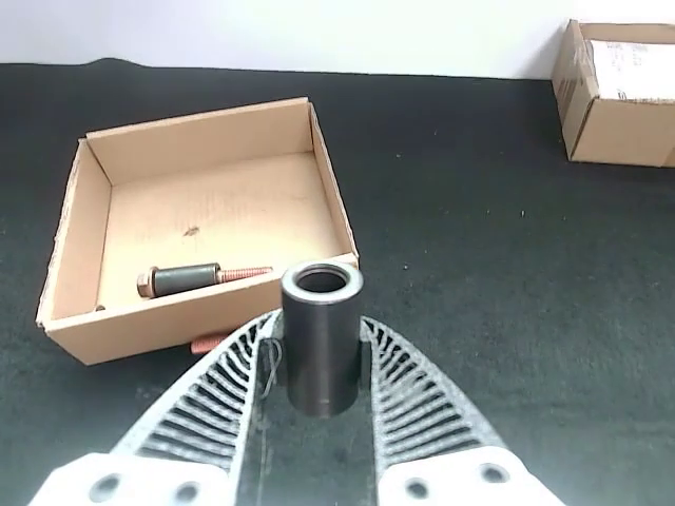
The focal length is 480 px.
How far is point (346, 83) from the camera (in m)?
0.423
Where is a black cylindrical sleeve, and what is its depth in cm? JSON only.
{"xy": [322, 317], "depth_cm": 10.9}
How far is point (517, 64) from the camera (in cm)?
40.7
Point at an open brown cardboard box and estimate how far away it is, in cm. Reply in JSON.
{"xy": [63, 226], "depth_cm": 27.0}
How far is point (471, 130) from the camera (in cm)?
37.4
